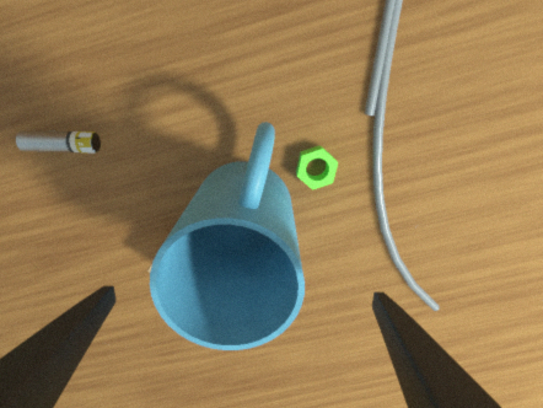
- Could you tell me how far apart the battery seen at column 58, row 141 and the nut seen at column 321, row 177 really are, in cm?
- Just about 18 cm.
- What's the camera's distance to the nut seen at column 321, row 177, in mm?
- Approximately 247 mm.
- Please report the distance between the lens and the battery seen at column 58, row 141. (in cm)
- It's about 23 cm away.
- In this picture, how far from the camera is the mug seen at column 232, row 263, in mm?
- 249 mm from the camera.
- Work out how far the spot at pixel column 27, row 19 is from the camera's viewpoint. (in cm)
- About 22 cm.
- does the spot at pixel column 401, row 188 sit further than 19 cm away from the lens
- yep
